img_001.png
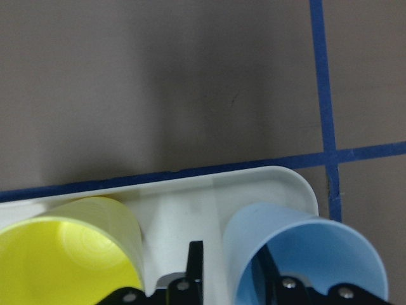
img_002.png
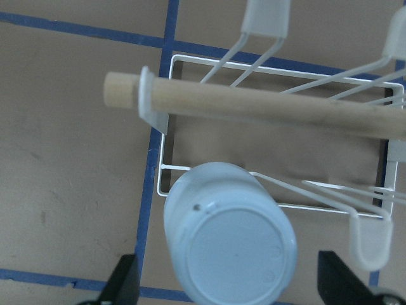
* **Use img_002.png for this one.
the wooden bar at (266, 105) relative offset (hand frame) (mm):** 12 to the right, then 80 up, then 38 back
